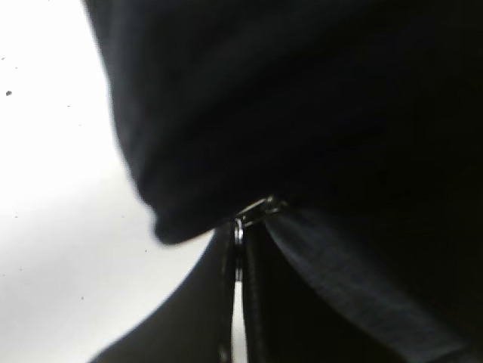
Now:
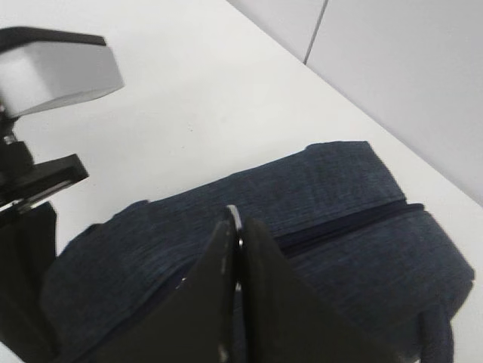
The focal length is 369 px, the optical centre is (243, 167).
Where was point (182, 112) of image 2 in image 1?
out of view
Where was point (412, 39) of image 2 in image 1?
out of view
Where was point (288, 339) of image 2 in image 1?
on the gripper
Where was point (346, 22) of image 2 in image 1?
out of view
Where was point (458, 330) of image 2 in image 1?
out of view
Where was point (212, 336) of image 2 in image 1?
on the gripper
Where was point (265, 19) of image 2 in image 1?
out of view
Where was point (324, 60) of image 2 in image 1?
out of view
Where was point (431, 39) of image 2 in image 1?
out of view
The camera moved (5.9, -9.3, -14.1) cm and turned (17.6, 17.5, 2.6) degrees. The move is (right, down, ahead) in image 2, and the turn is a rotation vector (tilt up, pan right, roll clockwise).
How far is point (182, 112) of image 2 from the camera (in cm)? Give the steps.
Same point in image 1: out of view, so can't triangulate
Depth by eye ≈ 50.1 cm
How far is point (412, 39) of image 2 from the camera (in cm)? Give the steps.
Same point in image 1: out of view, so can't triangulate
Depth by eye ≈ 43.3 cm
